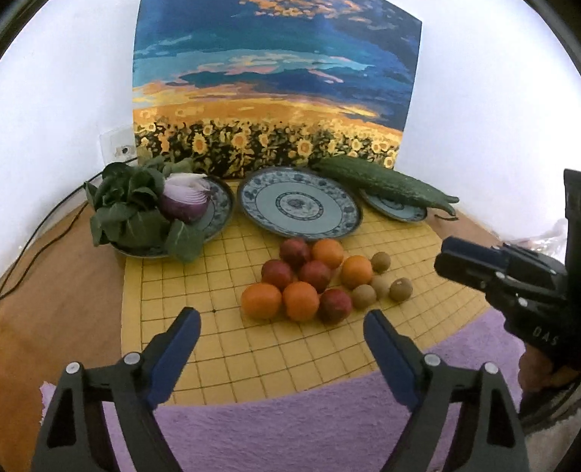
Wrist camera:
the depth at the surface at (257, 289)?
189 mm
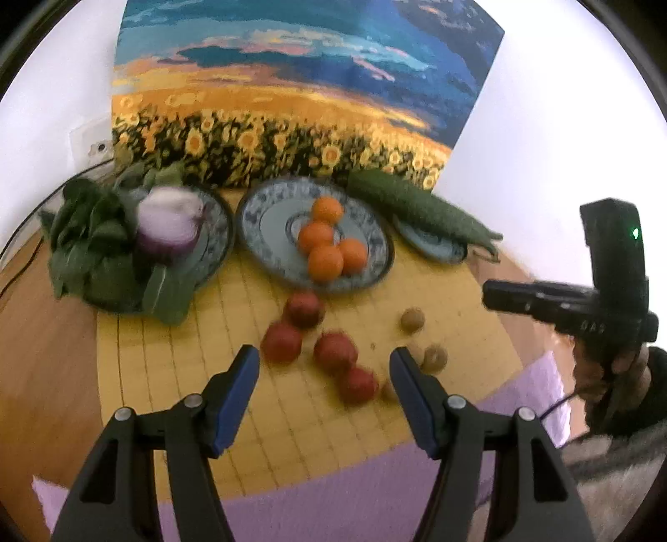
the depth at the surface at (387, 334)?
236 mm
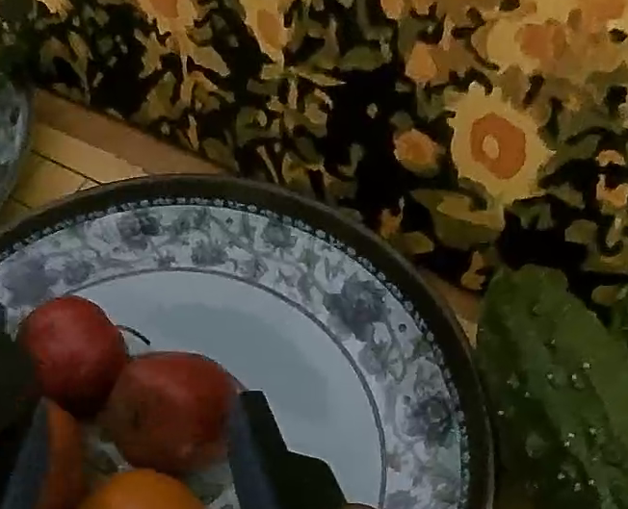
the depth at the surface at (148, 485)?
117 mm
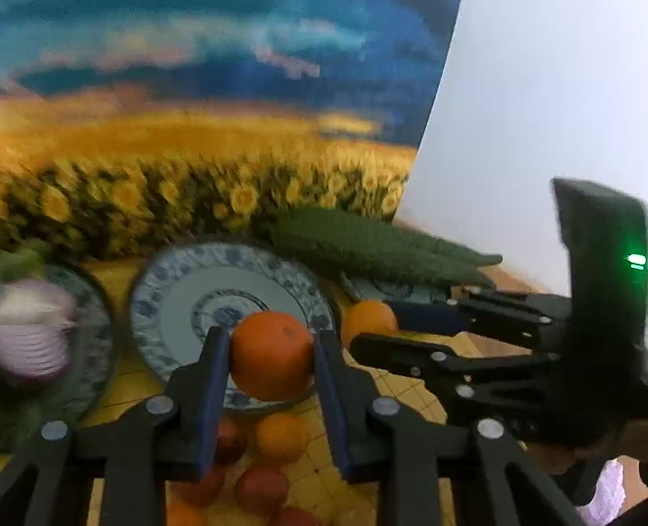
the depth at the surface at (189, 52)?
211 mm
